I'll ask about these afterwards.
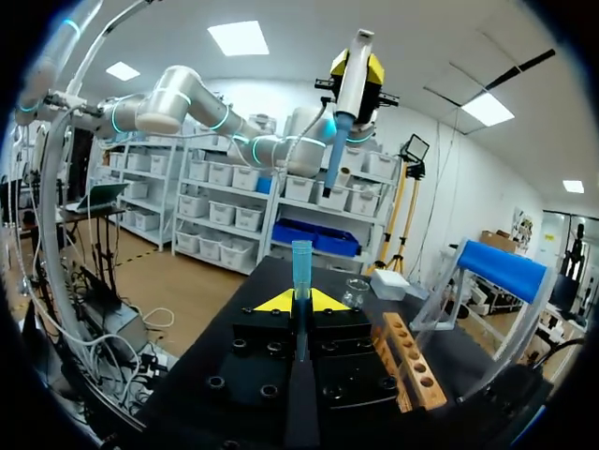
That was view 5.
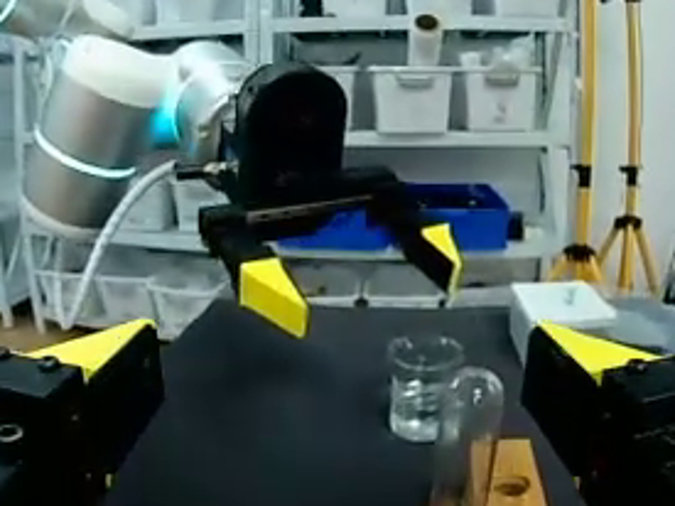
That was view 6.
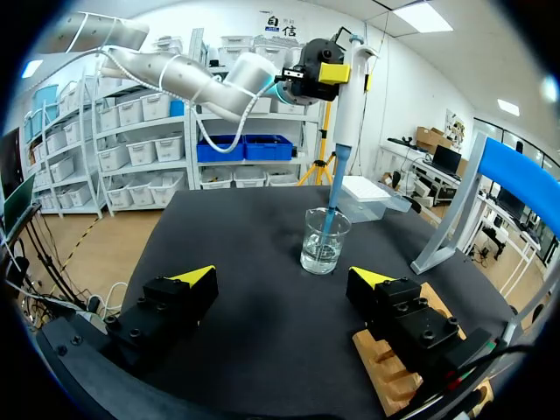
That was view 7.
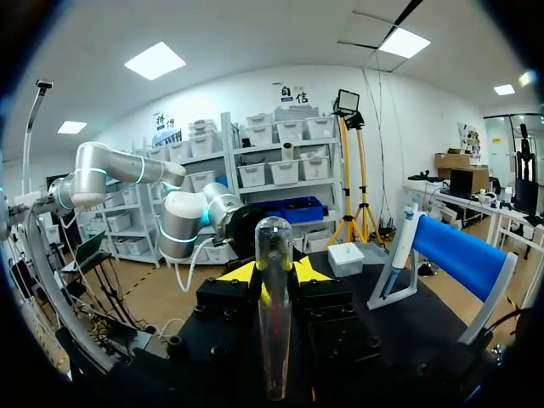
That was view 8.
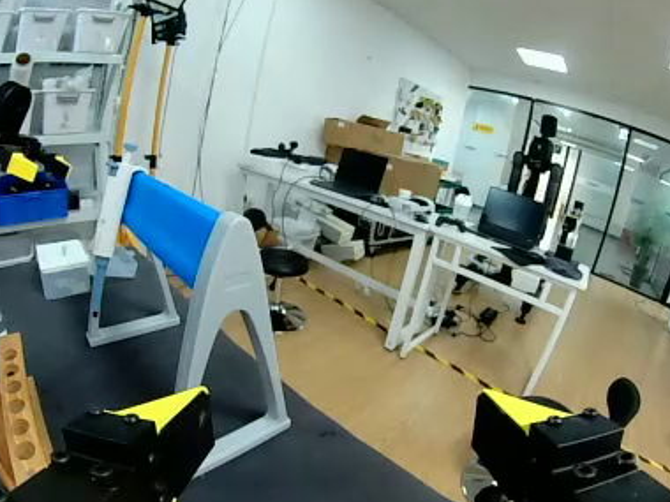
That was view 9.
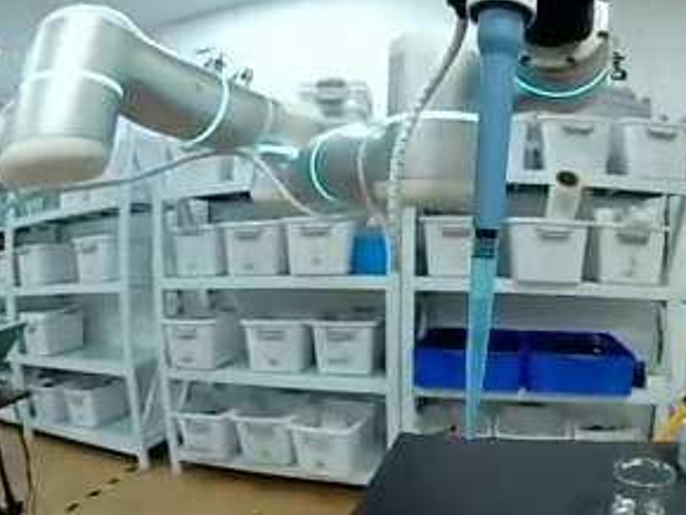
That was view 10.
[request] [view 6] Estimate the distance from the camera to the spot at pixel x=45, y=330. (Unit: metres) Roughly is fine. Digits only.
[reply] 2.26
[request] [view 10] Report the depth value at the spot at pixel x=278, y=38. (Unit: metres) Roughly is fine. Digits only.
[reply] 2.70
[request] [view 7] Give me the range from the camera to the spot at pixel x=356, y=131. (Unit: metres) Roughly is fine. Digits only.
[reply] 0.19
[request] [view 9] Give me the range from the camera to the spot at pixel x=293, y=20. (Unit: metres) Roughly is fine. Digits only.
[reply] 2.75
